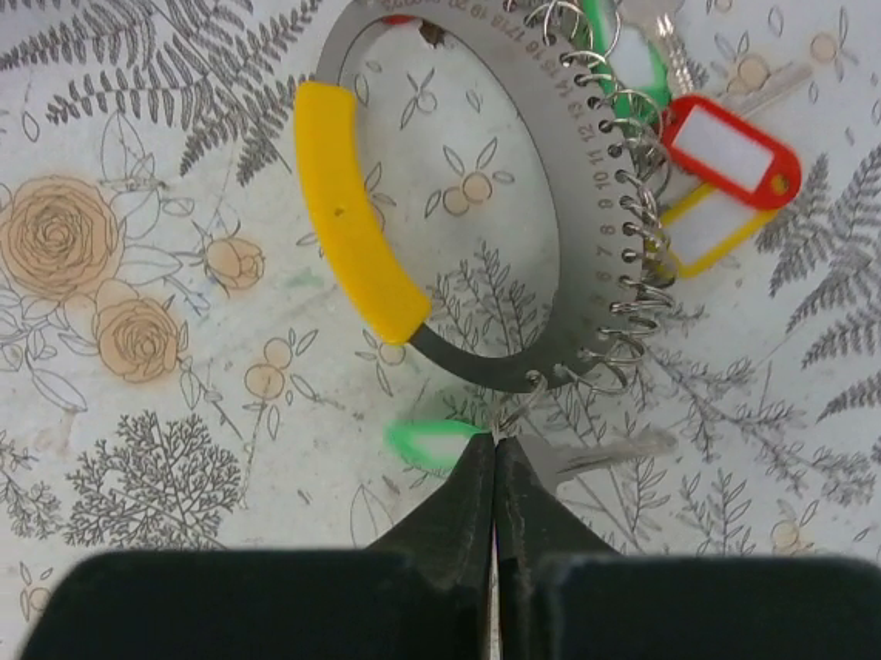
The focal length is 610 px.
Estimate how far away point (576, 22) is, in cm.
18.6
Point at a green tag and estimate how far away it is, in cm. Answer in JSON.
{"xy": [633, 107], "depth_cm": 18.7}
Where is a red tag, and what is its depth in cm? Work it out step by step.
Position in the image: (725, 151)
Edge pixels: (666, 115), (797, 194)
Span in the image = sqrt((797 - 666)^2 + (194 - 115)^2) = 153 px
Actual span: about 4.8 cm
Depth = focal length * actual span / span in the image = 610 * 4.8 / 153 = 19.1 cm
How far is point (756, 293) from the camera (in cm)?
19.3
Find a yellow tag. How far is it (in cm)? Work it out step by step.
Position in the image: (701, 233)
Edge pixels: (690, 193), (731, 248)
Span in the image = sqrt((731 - 690)^2 + (248 - 193)^2) = 69 px
Actual span: about 2.2 cm
Depth = focal length * actual span / span in the image = 610 * 2.2 / 69 = 19.4 cm
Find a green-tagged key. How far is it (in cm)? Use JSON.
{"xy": [432, 443], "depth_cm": 18.5}
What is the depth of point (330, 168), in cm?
16.9
